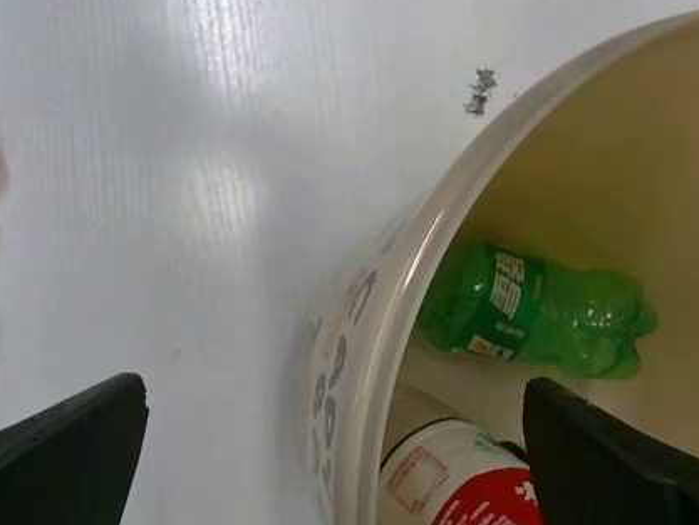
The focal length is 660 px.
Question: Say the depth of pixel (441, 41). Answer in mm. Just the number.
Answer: 392

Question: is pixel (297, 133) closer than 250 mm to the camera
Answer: no

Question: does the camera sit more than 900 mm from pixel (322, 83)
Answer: no

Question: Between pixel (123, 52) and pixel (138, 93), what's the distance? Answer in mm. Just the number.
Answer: 22

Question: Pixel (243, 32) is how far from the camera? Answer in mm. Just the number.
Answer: 369

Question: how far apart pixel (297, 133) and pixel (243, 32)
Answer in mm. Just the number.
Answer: 61

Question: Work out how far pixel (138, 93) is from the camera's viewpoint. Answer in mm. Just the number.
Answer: 355

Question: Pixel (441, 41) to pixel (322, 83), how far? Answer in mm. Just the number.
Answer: 76

